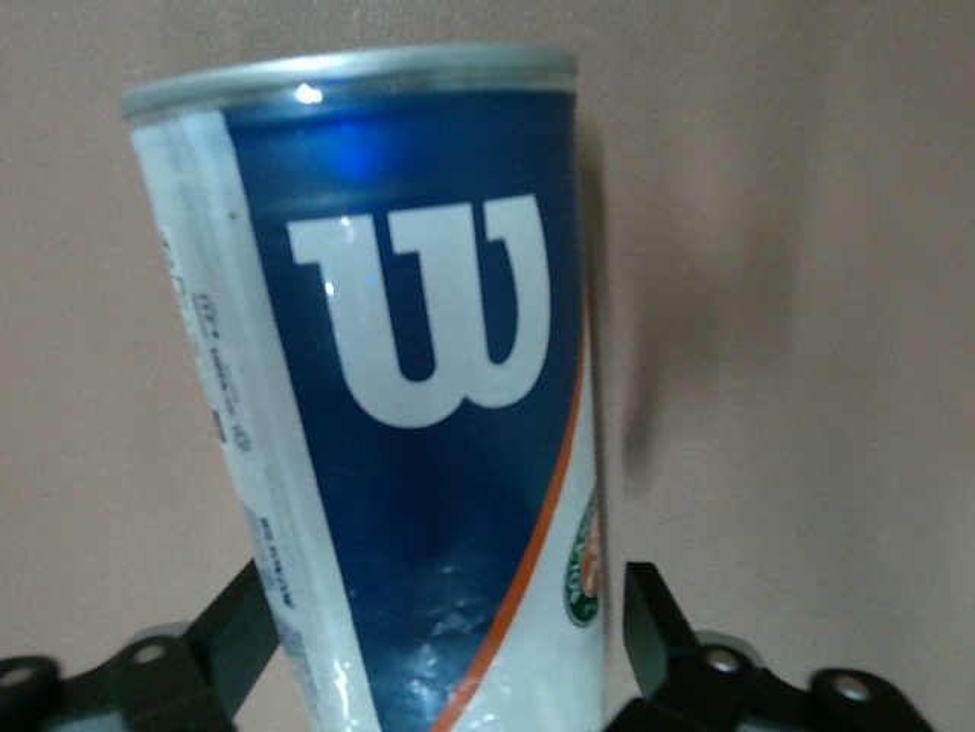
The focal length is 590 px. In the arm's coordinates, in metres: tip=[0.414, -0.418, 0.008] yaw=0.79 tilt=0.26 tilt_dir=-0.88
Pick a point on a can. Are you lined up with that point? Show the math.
Can: pixel (367, 212)
Spot straight below the gripper: (460, 553)
Gap right in the picture ≈ -0.002 m
Gap up in the picture ≈ 0.108 m
Picture right, in the arm's axes = (cos(yaw), sin(yaw)) = (cos(0.79), sin(0.79)) = (0.704, 0.710)
Picture up, in the arm's axes = (-sin(yaw), cos(yaw)) = (-0.710, 0.704)
Move = gap right × picture right + gap up × picture up = -0.002 × (0.704, 0.710) + 0.108 × (-0.710, 0.704) = (-0.078, 0.075) m
Target = tip + move = (0.414, -0.418) + (-0.078, 0.075) = (0.336, -0.343) m
Distance to move = √((-0.078)² + 0.075²) = 0.108 m
Lined up (within 0.02 m)? 0.108 ≥ 0.02, so no
